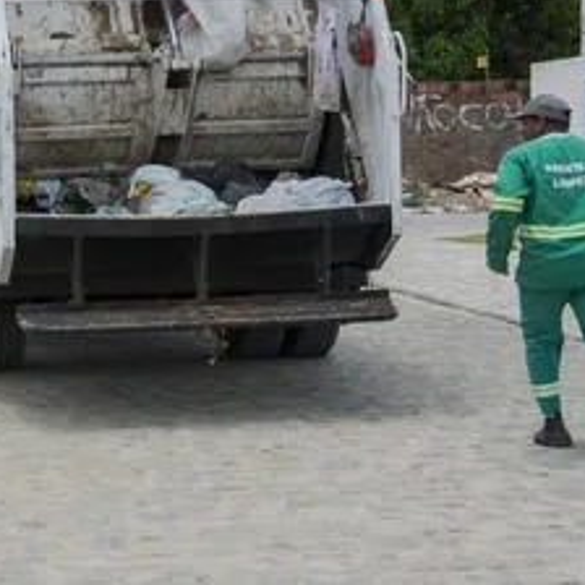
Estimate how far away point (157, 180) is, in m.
8.875
